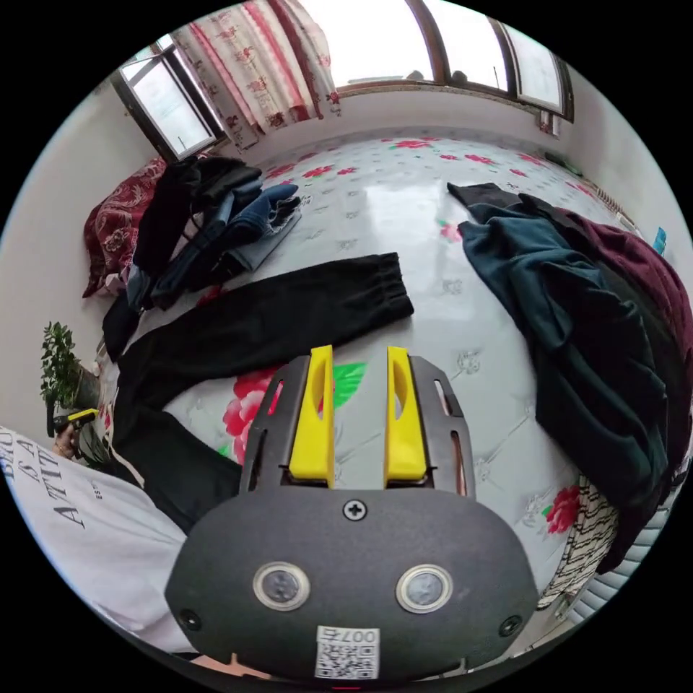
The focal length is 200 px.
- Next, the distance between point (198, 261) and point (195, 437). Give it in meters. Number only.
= 0.38
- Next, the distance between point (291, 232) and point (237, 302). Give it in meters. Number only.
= 0.24
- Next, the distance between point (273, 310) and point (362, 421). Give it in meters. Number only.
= 0.24
